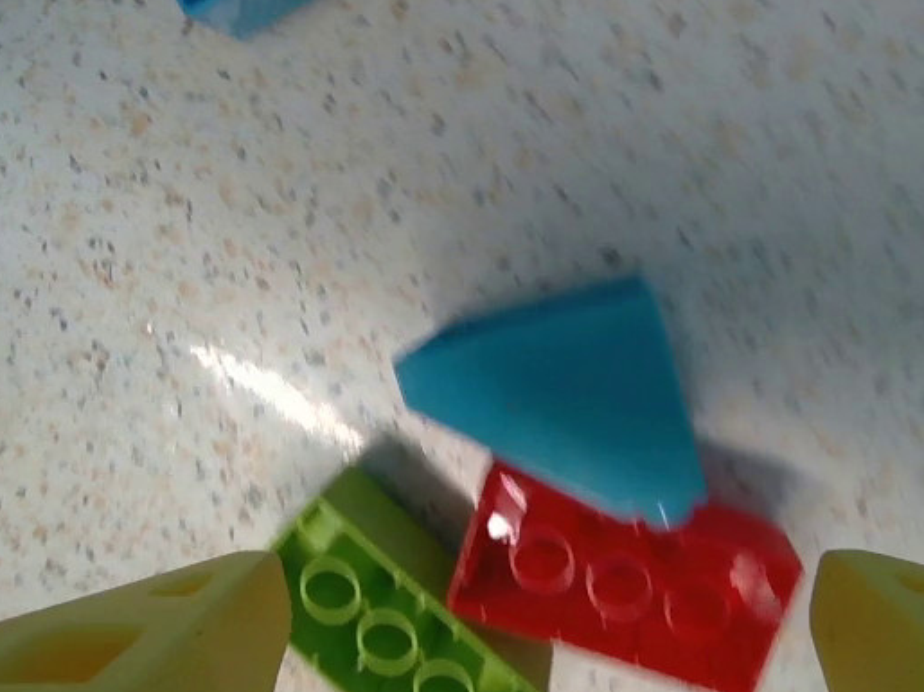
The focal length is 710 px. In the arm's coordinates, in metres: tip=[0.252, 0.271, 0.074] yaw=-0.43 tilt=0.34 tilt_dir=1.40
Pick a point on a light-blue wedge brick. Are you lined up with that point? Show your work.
Light-blue wedge brick: pixel (563, 387)
Where the gripper would land: (564, 494)
Error right in the picture ~ 0.001 m
Error up in the picture ~ 0.020 m
Picture right, in the arm's axes = (cos(yaw), sin(yaw)) = (cos(-0.43), sin(-0.43)) = (0.909, -0.417)
Picture up, in the arm's axes = (-sin(yaw), cos(yaw)) = (0.417, 0.909)
Move = error right * picture right + error up * picture up = 0.001 * (0.909, -0.417) + 0.020 * (0.417, 0.909) = (0.009, 0.018) m
Target = tip + move = (0.252, 0.271) + (0.009, 0.018) = (0.261, 0.289) m
Distance to move = sqrt(0.009**2 + 0.018**2) = 0.02012 m
Lined up (within 0.02 m)? 0.02012 >= 0.02, so no
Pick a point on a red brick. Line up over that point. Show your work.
Red brick: pixel (630, 581)
Where the gripper would land: (564, 494)
Error right in the picture ~ 0.012 m
Error up in the picture ~ -0.022 m
Picture right, in the arm's axes = (cos(yaw), sin(yaw)) = (cos(-0.43), sin(-0.43)) = (0.909, -0.417)
Picture up, in the arm's axes = (-sin(yaw), cos(yaw)) = (0.417, 0.909)
Move = error right * picture right + error up * picture up = 0.012 * (0.909, -0.417) + (-0.022) * (0.417, 0.909) = (0.002, -0.025) m
Target = tip + move = (0.252, 0.271) + (0.002, -0.025) = (0.254, 0.246) m
Distance to move = sqrt(0.002**2 + (-0.025)**2) = 0.025 m
Lined up already (within 0.02 m)? 0.025 >= 0.02, so no
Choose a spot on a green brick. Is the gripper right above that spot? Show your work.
Green brick: pixel (410, 649)
Where the gripper would land: (564, 494)
Error right in the picture ~ -0.033 m
Error up in the picture ~ -0.039 m
Picture right, in the arm's axes = (cos(yaw), sin(yaw)) = (cos(-0.43), sin(-0.43)) = (0.909, -0.417)
Picture up, in the arm's axes = (-sin(yaw), cos(yaw)) = (0.417, 0.909)
Move = error right * picture right + error up * picture up = -0.033 * (0.909, -0.417) + (-0.039) * (0.417, 0.909) = (-0.046, -0.022) m
Target = tip + move = (0.252, 0.271) + (-0.046, -0.022) = (0.206, 0.249) m
Distance to move = sqrt((-0.046)**2 + (-0.022)**2) = 0.051 m
Lined up (within 0.02 m)? 0.051 >= 0.02, so no
